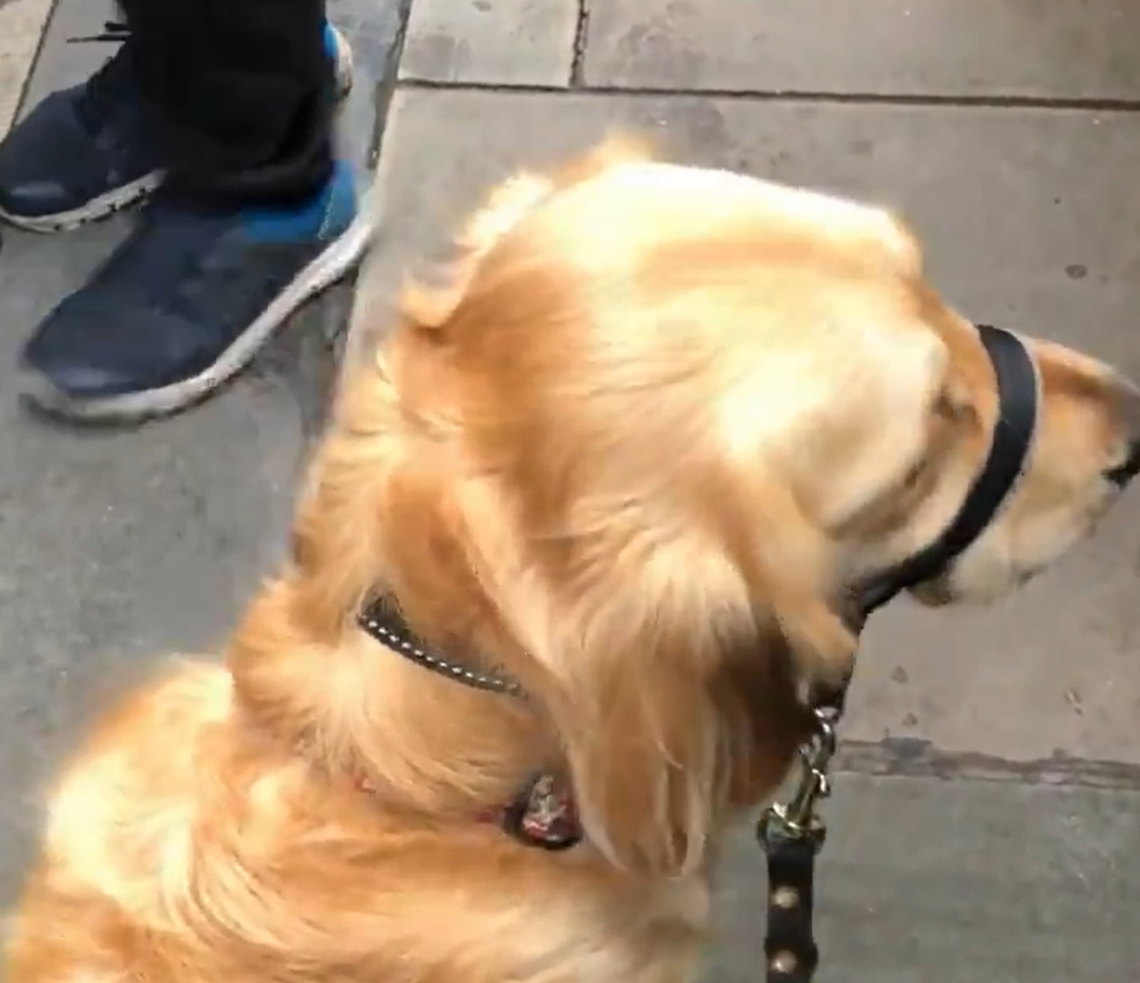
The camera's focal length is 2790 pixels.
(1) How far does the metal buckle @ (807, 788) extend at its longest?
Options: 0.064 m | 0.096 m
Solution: 0.064 m
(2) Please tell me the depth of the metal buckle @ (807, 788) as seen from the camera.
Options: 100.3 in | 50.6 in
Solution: 50.6 in
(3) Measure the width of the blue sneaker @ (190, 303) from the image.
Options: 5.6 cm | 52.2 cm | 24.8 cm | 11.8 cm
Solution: 11.8 cm
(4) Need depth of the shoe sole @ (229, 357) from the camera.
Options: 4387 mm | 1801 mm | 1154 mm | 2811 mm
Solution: 1801 mm
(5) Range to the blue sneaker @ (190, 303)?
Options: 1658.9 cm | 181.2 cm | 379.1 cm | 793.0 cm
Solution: 181.2 cm
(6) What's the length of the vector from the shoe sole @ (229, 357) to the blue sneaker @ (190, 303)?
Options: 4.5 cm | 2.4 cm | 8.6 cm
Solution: 4.5 cm
